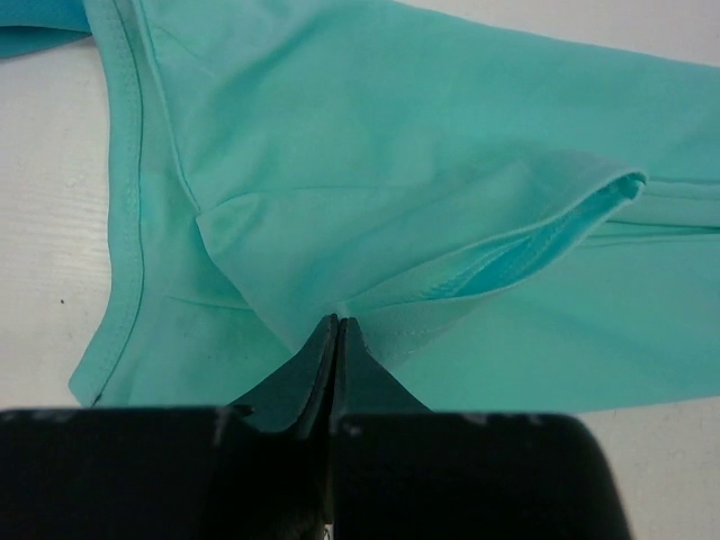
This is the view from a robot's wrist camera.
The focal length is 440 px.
Could you estimate how far the surface at (x=435, y=147) is from the camera? [cm] Reply in plain English.
Close to 23.6 cm.
How far is the surface at (x=396, y=363) from where the picture was taken? [cm] Reply in plain English.
Estimated at 22.3 cm.
the surface at (x=105, y=351) further from lens than the surface at (x=704, y=225)
True or false?
false
How far is the surface at (x=396, y=363) away from the surface at (x=435, y=147)? [cm] Reply in plain English.
It comes to 11.6 cm.
Camera-to-surface at (x=273, y=316) range? [cm] Reply in plain English.
It's about 21.0 cm away.
distance camera the surface at (x=309, y=159)
[cm] Reply in plain English.
Somewhere near 22.2 cm.
Please compute the straight-line distance between the surface at (x=704, y=225) and the surface at (x=309, y=159). [cm] Reply in plain English.
Straight line: 24.9 cm.
